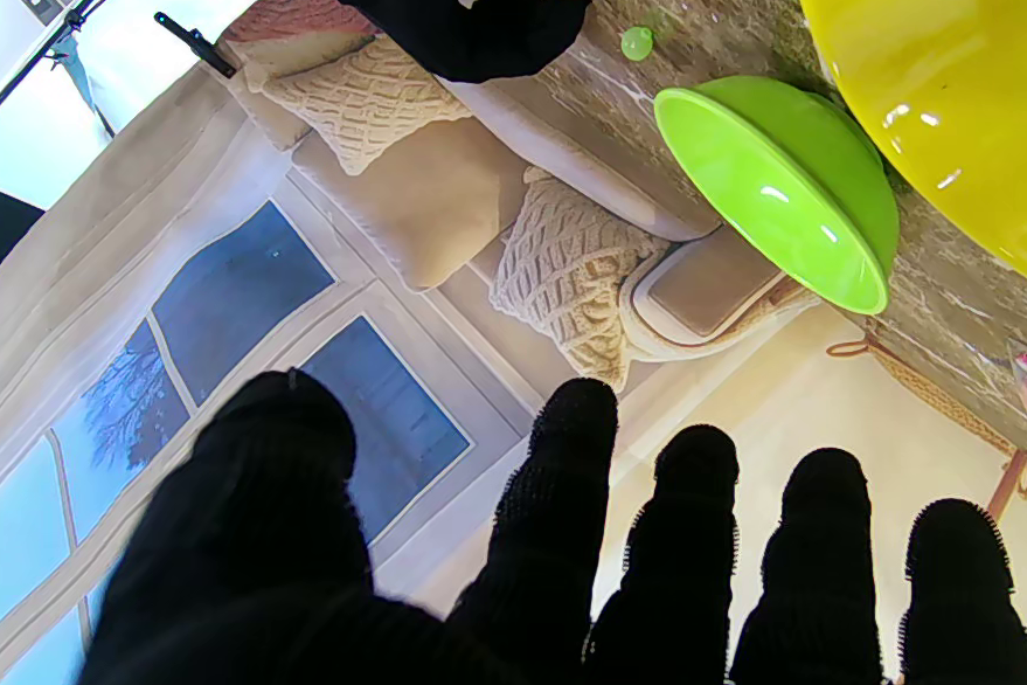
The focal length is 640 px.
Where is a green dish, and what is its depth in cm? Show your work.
Pixel: (781, 161)
Opposite edges: (698, 87), (892, 263)
Span in pixels = √((892 − 698)² + (263 − 87)²) = 262 px
Real span ≈ 10.8 cm
Distance = focal length × real span ÷ span in pixels = 640 × 10.8 ÷ 262 = 26.4 cm
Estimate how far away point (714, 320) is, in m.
0.593
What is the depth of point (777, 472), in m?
0.572
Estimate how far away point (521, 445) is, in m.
0.592
